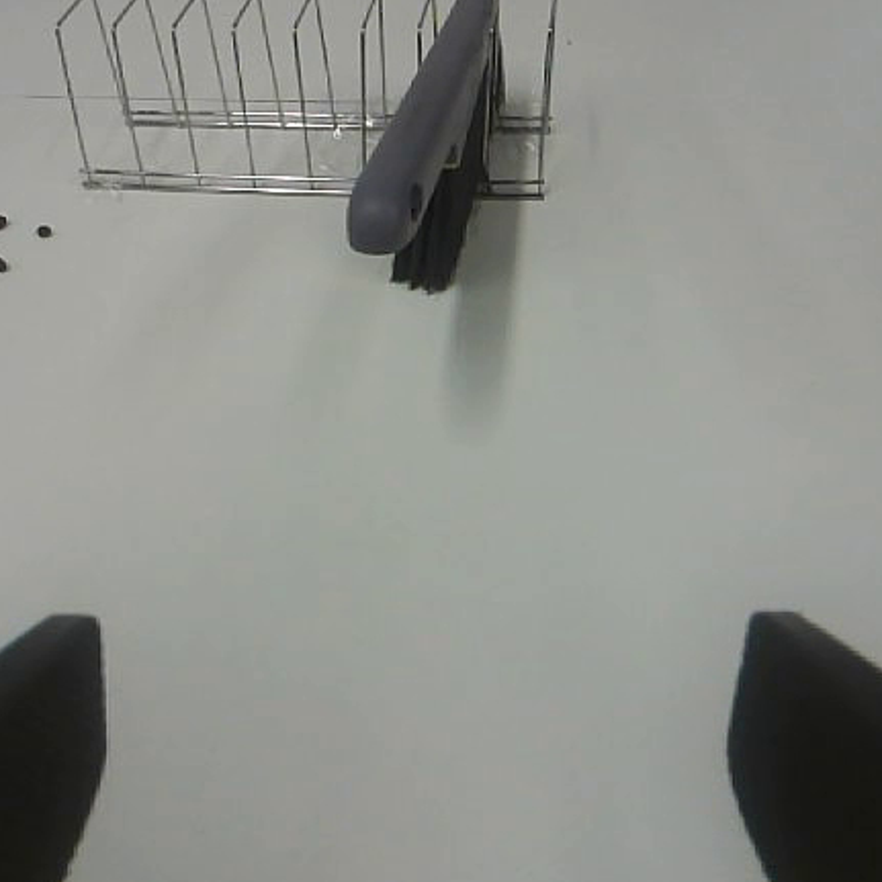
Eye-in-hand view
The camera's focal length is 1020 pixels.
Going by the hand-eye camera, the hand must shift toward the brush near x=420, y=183 up.
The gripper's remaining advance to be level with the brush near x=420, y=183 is thirty-three centimetres.
